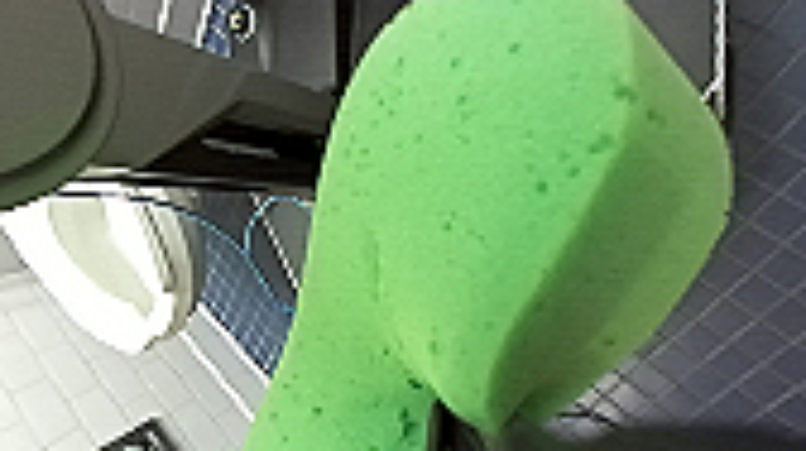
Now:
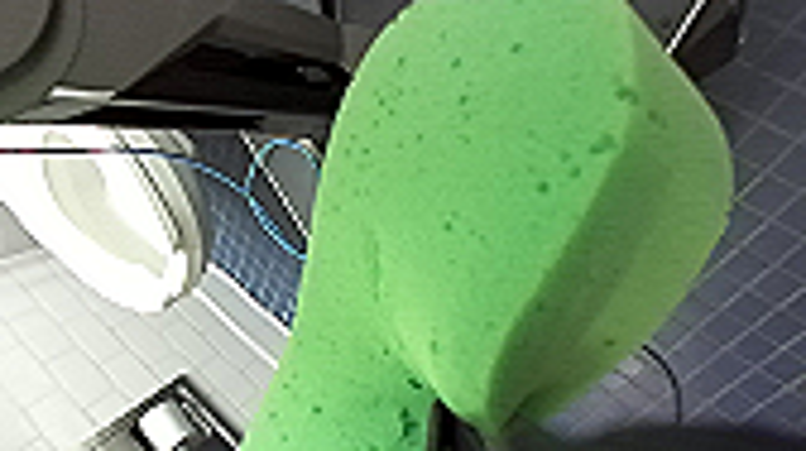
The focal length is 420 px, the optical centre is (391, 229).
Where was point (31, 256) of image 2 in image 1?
[17, 280]
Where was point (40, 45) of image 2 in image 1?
[76, 135]
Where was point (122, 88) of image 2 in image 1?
[142, 166]
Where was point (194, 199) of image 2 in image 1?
[192, 244]
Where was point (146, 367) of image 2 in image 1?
[117, 406]
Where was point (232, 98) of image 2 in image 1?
[244, 174]
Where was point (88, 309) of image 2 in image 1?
[67, 339]
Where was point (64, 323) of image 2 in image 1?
[40, 352]
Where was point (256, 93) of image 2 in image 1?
[267, 169]
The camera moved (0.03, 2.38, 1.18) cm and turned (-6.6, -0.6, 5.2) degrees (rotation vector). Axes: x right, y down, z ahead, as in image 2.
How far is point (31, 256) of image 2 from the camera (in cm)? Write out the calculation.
Match in image 1: (17, 280)
Lens distortion: small
Corrected for the turn = (17, 280) rotated by (6.6, 0.6, -5.2) degrees = (33, 264)
Parallax in y = 264 - 256 = 8 px, too small to triangulate
Depth by eye ≈ 123.0 cm
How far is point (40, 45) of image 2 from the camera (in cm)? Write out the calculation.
Match in image 1: (76, 135)
Lens distortion: small
Corrected for the turn = (76, 135) rotated by (6.6, 0.6, -5.2) degrees = (64, 114)
Parallax in y = 114 - 45 = 69 px
Pixels from centre = 114 - 229 = -115 px
Depth = (focal length × move down - pixels from centre × move ahead) / parallax = (420 × 2.38 - (-115) × 1.18) / 69 = (999.6 - (-135.7)) / 69 = 1135.3 / 69 = 16.5 cm
